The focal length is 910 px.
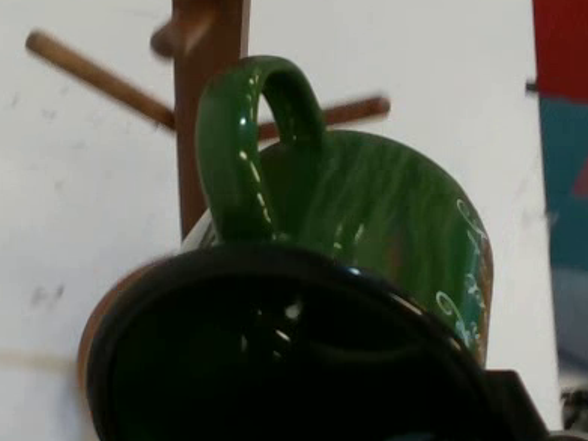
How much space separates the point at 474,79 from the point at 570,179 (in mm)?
504

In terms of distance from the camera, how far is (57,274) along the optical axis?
55.2 centimetres

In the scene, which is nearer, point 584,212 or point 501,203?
point 501,203

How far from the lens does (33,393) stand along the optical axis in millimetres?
502

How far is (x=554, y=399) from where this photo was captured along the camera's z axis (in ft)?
1.705

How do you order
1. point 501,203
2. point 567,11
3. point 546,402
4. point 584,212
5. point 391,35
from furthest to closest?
1. point 584,212
2. point 567,11
3. point 391,35
4. point 501,203
5. point 546,402

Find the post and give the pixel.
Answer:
[209, 42]

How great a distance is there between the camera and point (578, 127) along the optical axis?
106.2 cm

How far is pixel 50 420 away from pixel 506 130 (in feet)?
1.212

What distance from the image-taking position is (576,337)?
1.276 meters

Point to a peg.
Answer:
[98, 79]

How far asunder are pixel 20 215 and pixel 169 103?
0.135 meters

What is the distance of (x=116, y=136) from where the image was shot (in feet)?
2.054

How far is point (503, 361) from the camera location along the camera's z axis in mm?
533

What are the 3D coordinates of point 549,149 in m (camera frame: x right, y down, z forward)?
(0.308, -0.085, 1.100)

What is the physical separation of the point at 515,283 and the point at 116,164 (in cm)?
27.1

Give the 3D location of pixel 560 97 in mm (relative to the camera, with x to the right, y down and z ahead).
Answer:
(299, -139, 1031)

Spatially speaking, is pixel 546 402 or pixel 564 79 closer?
pixel 546 402

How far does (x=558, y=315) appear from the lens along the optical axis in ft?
4.242
